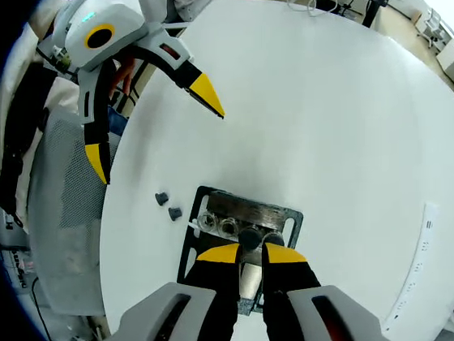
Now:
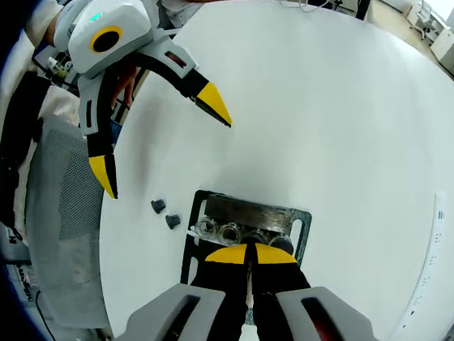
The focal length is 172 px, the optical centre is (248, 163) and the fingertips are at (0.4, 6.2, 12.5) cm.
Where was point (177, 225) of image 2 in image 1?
[179, 217]
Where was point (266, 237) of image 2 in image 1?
[260, 232]
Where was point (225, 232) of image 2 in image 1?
[224, 226]
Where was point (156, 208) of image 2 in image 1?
[160, 200]
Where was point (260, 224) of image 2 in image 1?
[256, 220]
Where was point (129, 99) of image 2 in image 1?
[127, 89]
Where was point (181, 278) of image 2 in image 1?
[179, 269]
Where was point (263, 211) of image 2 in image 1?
[259, 209]
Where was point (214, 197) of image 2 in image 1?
[215, 193]
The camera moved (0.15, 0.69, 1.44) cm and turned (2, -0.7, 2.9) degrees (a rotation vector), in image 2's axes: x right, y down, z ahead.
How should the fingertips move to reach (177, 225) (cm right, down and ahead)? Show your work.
In image 1: (179, 217)
Lens distortion: too large to triangulate
Depth by eye ≈ 19.8 cm
Right of the camera ≈ -9.1 cm
Down from the camera ≈ 8.0 cm
Offset = (right, down, depth) - fingertips = (-9.1, 8.0, 19.8) - (0.4, 6.2, 12.5) = (-9.5, 1.8, 7.3) cm
Between the fingers? no
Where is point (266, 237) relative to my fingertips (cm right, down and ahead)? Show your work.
In image 1: (260, 232)
Lens distortion: small
Corrected for the turn = (260, 232) rotated by (-2, 0.7, -2.9) degrees = (266, 238)
Parallax in y = 238 - 237 = 1 px, too small to triangulate
Depth by eye ≈ 14.0 cm
Right of the camera ≈ 1.5 cm
Down from the camera ≈ 6.5 cm
Offset = (right, down, depth) - fingertips = (1.5, 6.5, 14.0) - (0.4, 6.2, 12.5) = (1.1, 0.3, 1.5) cm
Between the fingers? maybe
